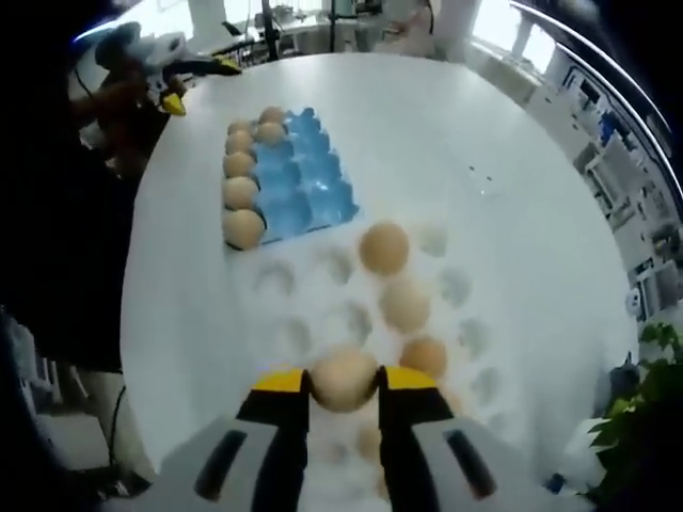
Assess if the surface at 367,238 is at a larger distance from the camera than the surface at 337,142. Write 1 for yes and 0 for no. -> 0
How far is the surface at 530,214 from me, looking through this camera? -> 27.4 centimetres
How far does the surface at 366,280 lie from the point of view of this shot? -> 18.9 centimetres
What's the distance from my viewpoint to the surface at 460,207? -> 26.7 centimetres
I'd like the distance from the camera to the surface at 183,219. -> 25.2 centimetres
